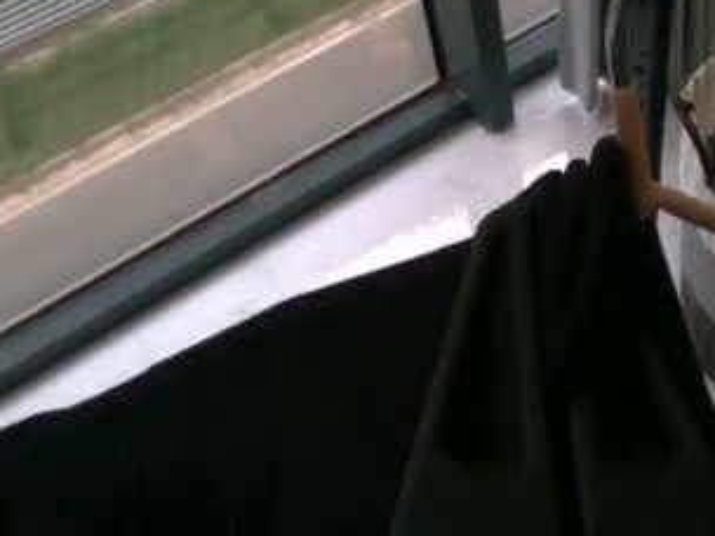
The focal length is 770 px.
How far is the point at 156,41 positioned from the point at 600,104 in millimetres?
885

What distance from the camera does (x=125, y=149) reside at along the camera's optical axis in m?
1.401

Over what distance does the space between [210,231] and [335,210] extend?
246mm

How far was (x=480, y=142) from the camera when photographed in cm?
160.8

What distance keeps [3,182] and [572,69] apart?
108.1 cm

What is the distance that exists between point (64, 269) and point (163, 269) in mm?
172

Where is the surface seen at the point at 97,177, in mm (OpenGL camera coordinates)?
(-449, 161, -1412)

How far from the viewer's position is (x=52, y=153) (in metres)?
1.345

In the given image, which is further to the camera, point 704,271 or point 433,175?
point 433,175

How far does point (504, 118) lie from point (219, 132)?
581mm

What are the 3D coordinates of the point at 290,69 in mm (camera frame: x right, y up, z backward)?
(-123, 376, -1464)

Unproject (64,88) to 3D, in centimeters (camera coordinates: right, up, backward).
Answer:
(-46.2, 28.9, -128.8)

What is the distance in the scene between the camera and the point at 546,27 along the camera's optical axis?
169.8cm

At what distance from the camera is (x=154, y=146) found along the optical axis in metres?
1.429

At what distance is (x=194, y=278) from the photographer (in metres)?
1.546

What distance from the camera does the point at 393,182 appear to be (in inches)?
62.60

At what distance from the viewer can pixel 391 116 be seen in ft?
5.338

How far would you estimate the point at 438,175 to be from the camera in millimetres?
1577

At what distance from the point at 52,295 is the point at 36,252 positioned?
10.6 centimetres
